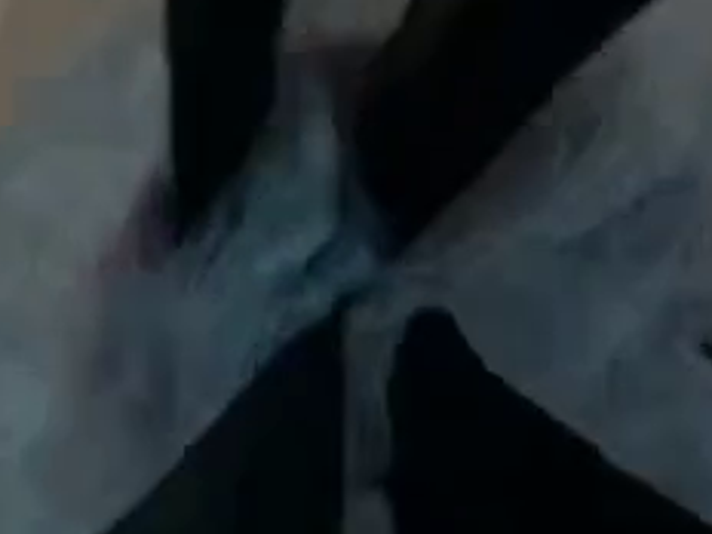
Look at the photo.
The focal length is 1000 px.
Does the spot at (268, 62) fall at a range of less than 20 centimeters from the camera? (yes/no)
Yes.
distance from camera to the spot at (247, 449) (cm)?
7.3 centimeters.
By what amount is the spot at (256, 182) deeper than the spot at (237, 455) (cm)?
4.0 centimeters.
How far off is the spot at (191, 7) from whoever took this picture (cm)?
9.4 centimeters.
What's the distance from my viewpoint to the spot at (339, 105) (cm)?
11.5 centimeters.
